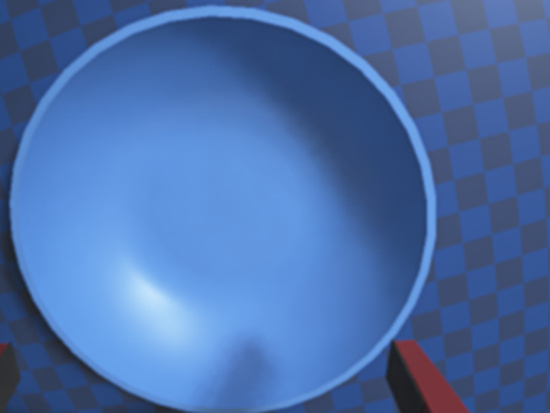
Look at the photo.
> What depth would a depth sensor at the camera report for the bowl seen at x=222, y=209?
195 mm.
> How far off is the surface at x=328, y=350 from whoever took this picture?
187 mm.
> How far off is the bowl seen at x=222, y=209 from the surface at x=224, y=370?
63 mm.
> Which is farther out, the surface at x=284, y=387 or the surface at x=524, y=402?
The surface at x=524, y=402.
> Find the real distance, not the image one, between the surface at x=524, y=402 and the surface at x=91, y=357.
212 mm.
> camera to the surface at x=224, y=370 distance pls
193 mm.
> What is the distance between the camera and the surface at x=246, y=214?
196 mm.
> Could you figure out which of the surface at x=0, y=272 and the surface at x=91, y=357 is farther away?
The surface at x=0, y=272.
